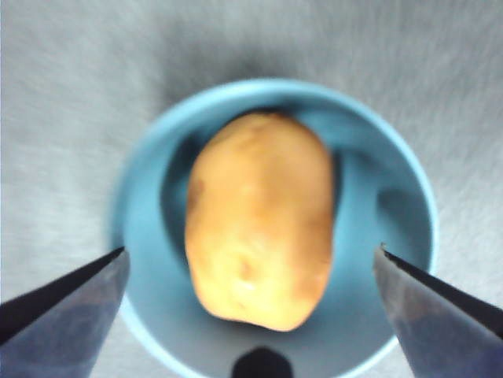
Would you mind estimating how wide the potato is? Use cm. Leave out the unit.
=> 6.3
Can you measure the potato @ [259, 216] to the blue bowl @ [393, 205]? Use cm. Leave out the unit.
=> 5.8
